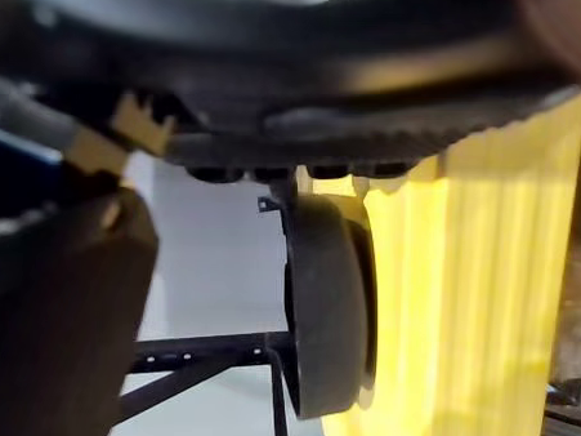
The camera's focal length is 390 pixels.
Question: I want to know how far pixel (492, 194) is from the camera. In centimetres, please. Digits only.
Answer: 9.6

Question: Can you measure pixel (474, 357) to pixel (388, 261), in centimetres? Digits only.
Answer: 4.4

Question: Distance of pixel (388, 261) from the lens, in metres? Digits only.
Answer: 0.142

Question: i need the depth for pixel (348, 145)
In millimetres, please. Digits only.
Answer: 68

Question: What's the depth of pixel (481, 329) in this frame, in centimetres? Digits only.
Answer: 10.5

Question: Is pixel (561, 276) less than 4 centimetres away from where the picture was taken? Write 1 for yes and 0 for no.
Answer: 0

